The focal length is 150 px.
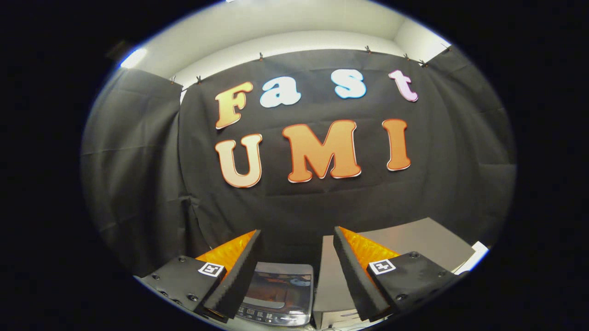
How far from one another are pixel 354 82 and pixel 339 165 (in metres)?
0.491

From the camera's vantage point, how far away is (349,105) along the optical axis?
1.922 feet

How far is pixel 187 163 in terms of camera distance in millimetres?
722

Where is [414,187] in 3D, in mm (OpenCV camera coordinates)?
(577, 112, 562)

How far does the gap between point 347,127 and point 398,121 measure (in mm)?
282

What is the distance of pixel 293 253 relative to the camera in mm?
627

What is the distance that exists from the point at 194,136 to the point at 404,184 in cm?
118.7

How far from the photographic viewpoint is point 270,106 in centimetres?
63.4

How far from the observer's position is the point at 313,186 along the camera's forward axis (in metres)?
0.616

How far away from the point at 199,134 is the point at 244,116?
0.331 m

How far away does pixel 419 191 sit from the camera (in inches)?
21.94

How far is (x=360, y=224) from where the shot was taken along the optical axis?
23.23 inches

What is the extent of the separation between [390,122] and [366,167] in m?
0.280

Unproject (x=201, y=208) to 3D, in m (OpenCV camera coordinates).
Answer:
(-0.584, 0.283, 0.713)

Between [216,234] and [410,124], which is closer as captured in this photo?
[410,124]

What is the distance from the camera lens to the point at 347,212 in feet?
1.963

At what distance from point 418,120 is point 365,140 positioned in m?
0.385

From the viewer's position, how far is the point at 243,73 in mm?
652

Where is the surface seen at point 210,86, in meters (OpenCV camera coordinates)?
(-0.570, -0.604, 0.679)
